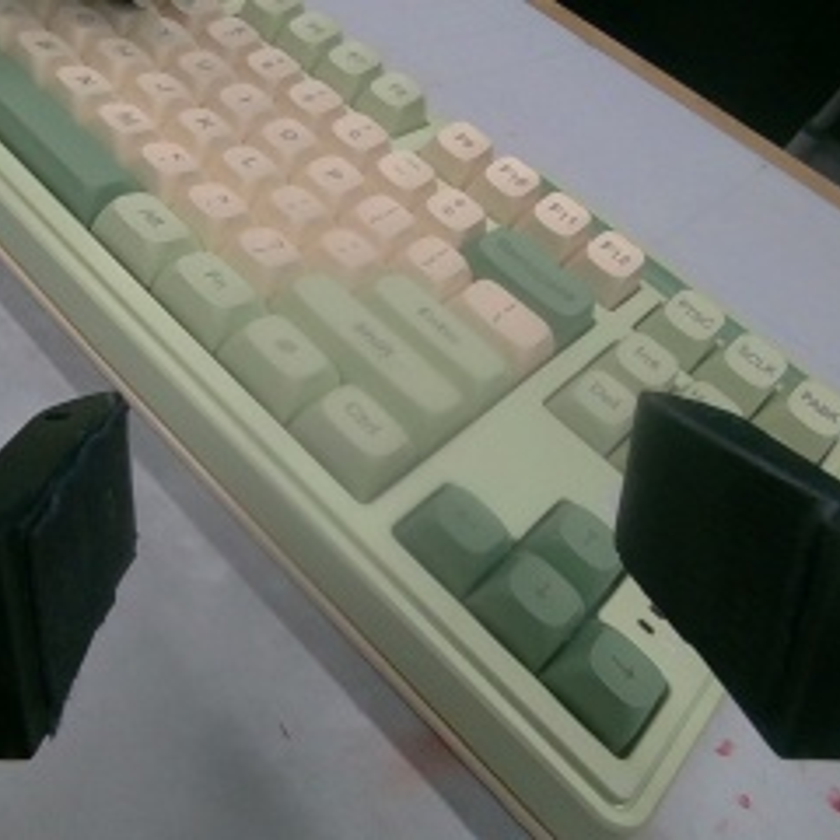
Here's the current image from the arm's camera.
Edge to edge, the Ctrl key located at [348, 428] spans 2.1 cm.
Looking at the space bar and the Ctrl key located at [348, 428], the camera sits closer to the Ctrl key.
